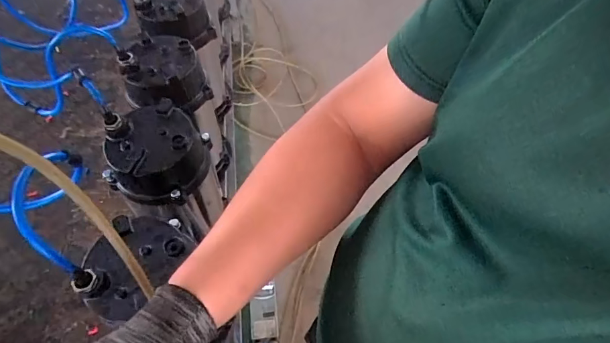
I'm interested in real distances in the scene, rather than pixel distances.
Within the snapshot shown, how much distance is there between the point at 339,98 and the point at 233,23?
173.6cm

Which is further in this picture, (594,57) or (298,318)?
(298,318)

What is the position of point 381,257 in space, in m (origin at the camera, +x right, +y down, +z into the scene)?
(0.061, 0.068, 0.302)

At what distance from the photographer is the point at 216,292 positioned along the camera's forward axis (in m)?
0.306

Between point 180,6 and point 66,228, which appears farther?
point 66,228

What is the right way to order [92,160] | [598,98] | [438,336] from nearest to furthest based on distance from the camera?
[598,98], [438,336], [92,160]

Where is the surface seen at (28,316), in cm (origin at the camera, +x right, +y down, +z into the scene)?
(-44.3, 23.3, 61.0)

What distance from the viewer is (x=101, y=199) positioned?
2.294 feet

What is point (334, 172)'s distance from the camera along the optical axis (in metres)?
0.358

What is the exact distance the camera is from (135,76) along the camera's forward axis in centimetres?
53.3

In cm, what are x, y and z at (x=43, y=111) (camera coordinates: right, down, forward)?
(-43.2, -9.9, 62.8)

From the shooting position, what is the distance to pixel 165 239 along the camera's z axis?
407 millimetres

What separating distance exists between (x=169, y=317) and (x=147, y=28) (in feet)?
1.562

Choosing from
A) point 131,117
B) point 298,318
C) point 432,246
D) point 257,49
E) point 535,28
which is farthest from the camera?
point 257,49

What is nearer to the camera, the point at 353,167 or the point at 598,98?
the point at 598,98

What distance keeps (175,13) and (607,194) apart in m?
0.621

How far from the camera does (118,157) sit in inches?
18.25

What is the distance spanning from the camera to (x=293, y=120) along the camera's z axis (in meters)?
1.977

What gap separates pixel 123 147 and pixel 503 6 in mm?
423

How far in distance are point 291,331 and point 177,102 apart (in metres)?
1.005

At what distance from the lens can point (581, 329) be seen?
0.572 feet

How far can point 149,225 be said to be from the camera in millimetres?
425
